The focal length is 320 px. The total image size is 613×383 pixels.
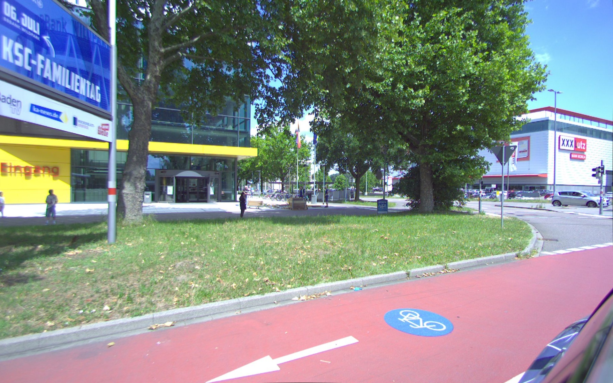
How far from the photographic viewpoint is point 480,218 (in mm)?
13894

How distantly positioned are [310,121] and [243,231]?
26.2 ft

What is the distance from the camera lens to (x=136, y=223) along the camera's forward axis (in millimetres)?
10459

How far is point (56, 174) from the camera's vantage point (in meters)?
25.1

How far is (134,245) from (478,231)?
373 inches

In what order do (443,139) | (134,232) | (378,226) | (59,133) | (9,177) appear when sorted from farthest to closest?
(9,177) → (443,139) → (378,226) → (134,232) → (59,133)

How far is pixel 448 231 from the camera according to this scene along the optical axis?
9468mm

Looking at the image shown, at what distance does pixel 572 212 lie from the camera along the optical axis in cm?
2138

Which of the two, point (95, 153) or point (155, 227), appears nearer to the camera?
point (155, 227)

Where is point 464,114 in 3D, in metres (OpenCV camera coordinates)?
(8.06, -3.50, 15.78)

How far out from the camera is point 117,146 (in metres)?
7.33

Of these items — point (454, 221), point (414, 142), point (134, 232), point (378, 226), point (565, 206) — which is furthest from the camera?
point (565, 206)

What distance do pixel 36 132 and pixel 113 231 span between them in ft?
11.1

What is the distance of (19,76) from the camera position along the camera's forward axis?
459 centimetres

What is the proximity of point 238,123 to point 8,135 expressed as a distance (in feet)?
83.6

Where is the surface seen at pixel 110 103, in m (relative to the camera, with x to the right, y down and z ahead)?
(-4.28, -1.81, 7.07)

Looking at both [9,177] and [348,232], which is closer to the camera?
[348,232]

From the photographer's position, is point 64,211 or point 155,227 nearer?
point 155,227

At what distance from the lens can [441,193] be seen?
17.7 metres

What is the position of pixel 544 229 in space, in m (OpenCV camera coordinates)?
(9.26, 1.54, 12.12)

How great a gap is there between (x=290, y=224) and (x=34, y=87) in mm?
7245

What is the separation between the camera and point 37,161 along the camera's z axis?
80.1 feet

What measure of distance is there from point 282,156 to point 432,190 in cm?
4324
